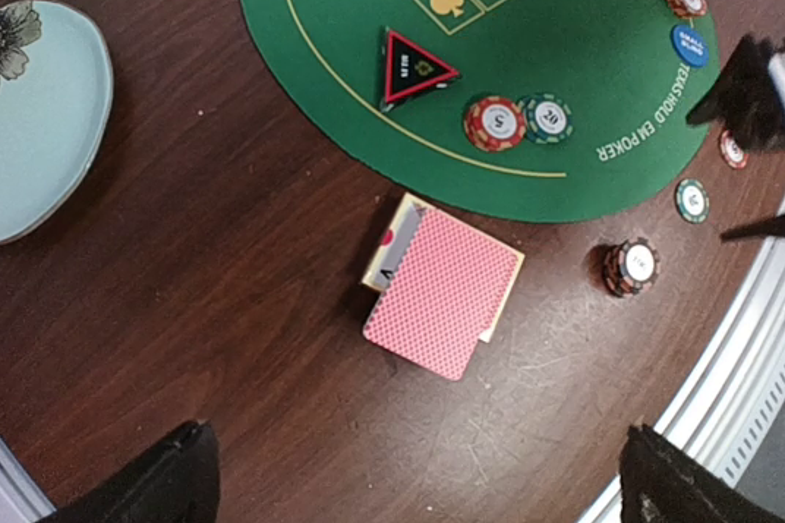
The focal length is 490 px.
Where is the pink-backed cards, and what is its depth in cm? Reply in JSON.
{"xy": [444, 293], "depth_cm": 29.2}
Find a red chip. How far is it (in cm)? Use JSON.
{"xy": [494, 123], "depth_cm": 34.8}
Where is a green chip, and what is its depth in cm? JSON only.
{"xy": [547, 117], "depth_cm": 36.7}
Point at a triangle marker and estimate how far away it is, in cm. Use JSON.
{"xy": [418, 68], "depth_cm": 35.0}
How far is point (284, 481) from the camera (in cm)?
27.9
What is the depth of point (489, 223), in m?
0.347
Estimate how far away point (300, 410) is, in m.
0.293
